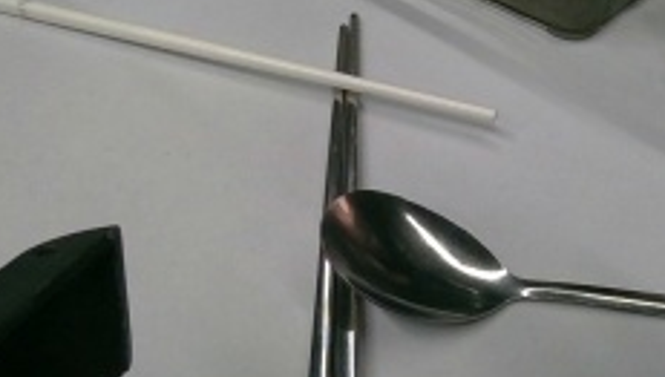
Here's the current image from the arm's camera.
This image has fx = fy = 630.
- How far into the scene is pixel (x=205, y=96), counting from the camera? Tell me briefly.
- Estimated at 23.2 centimeters.
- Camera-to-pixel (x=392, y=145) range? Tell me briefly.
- Estimated at 20.1 centimeters.
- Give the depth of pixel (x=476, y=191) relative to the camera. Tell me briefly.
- Its depth is about 18.3 centimeters.
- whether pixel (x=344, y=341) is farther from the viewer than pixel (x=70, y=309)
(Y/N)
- Y.
